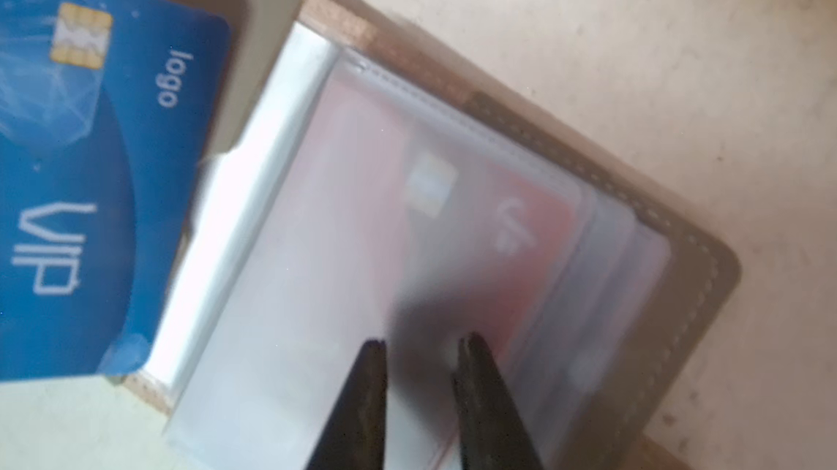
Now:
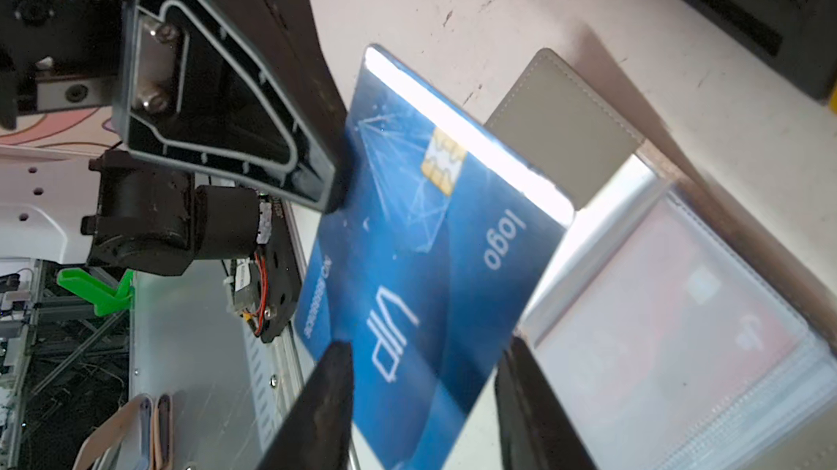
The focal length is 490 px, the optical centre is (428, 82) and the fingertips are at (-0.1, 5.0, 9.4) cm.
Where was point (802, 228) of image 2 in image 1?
[560, 54]
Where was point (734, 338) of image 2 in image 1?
[494, 243]
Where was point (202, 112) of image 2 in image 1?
out of view
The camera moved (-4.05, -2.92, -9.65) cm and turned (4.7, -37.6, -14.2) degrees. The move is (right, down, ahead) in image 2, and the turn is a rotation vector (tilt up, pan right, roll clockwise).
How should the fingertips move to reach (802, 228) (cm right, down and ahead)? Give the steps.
In image 1: (560, 54)
Lens distortion: small
Corrected for the turn = (560, 54) rotated by (-4.7, 37.6, 14.2) degrees = (1066, 202)
Parallax in x = 1066 − 802 = 264 px
Pixels from centre = 1066 − 428 = 638 px
Depth = (focal length × move right − pixels from centre × move ahead) / parallax = (490 × (-4.05) − 638 × (-9.65)) / 264 = (-1984.5 − (-6156.7)) / 264 = 4172.2 / 264 = 15.8 cm
Right of the camera ≈ 12.2 cm
Down from the camera ≈ 4.4 cm
From the fingertips = (right, down, depth) − fingertips = (12.2, 4.4, 15.8) − (-0.1, 5.0, 9.4) = (12.3, -0.6, 6.4) cm
Is that point where the fingertips would close? no
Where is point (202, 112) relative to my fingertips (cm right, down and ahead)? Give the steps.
In image 1: out of view, so can't triangulate
Depth by eye ≈ 15.2 cm
Right of the camera = (x − centre x) × depth / focal length = (202 − 428) × 15.2 / 490 = -7.0 cm
Down from the camera = (y − centre y) × depth / focal length = (112 − 82) × 15.2 / 490 = 0.9 cm
From the fingertips = (right, down, depth) − fingertips = (-7.0, 0.9, 15.2) − (-0.1, 5.0, 9.4) = (-6.9, -4.1, 5.8) cm
Is that point where the fingertips would close? no
